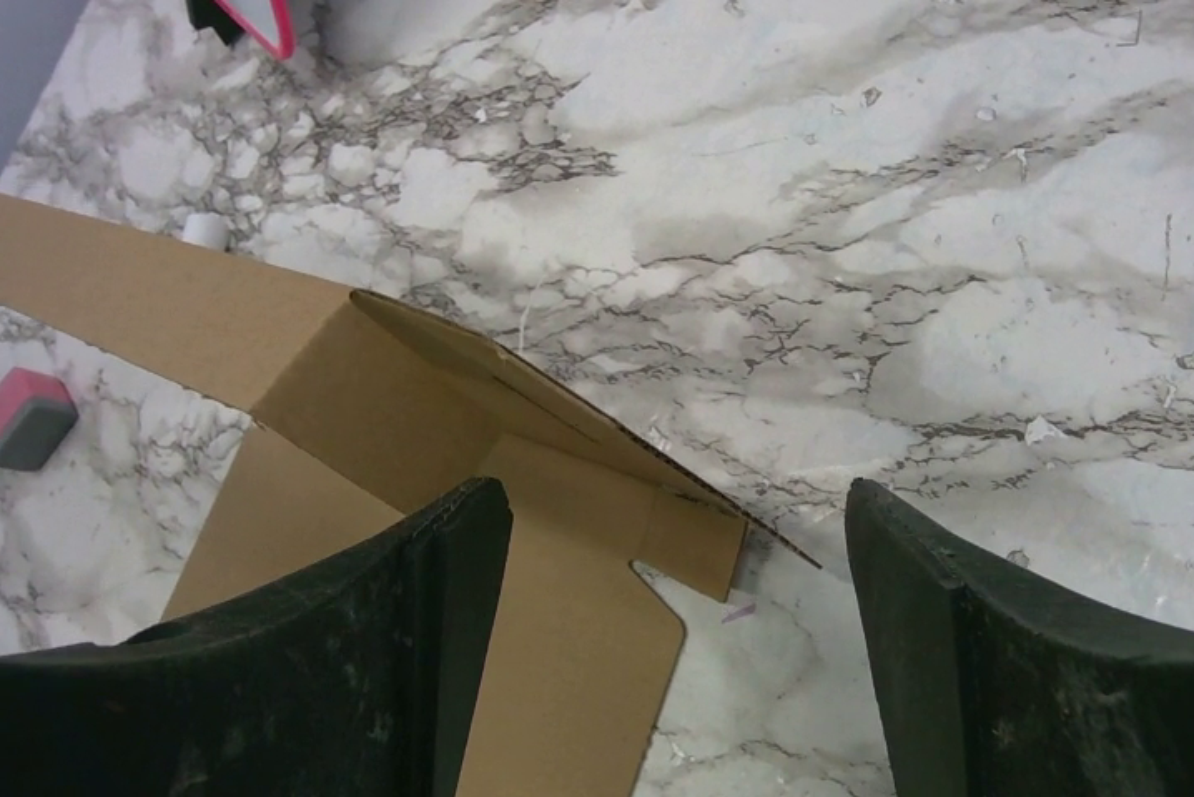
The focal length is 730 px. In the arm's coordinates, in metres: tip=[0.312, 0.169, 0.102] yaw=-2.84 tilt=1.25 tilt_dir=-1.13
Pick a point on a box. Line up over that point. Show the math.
Box: at (305, 353)
Where the gripper would land: (795, 551)
Gap right in the picture ≈ -0.049 m
Gap up in the picture ≈ 0.021 m
Picture right, in the arm's axes = (cos(yaw), sin(yaw)) = (cos(-2.84), sin(-2.84)) = (-0.955, -0.297)
Picture up, in the arm's axes = (-sin(yaw), cos(yaw)) = (0.297, -0.955)
Move = gap right × picture right + gap up × picture up = -0.049 × (-0.955, -0.297) + 0.021 × (0.297, -0.955) = (0.053, -0.006) m
New position = tip + move = (0.312, 0.169) + (0.053, -0.006) = (0.365, 0.163) m
Distance to move = √(0.053² + (-0.006)²) = 0.053 m
Already lined up (within 0.02 m)? 0.053 ≥ 0.02, so no
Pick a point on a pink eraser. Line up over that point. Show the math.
Pink eraser: at (32, 403)
Where the gripper would land: (795, 551)
Gap right in the picture ≈ -0.417 m
Gap up in the picture ≈ 0.104 m
Picture right, in the arm's axes = (cos(yaw), sin(yaw)) = (cos(-2.84), sin(-2.84)) = (-0.955, -0.297)
Picture up, in the arm's axes = (-sin(yaw), cos(yaw)) = (0.297, -0.955)
Move = gap right × picture right + gap up × picture up = -0.417 × (-0.955, -0.297) + 0.104 × (0.297, -0.955) = (0.429, 0.025) m
New position = tip + move = (0.312, 0.169) + (0.429, 0.025) = (0.741, 0.194) m
Distance to move = √(0.429² + 0.025²) = 0.430 m
Already lined up (within 0.02 m)? 0.430 ≥ 0.02, so no
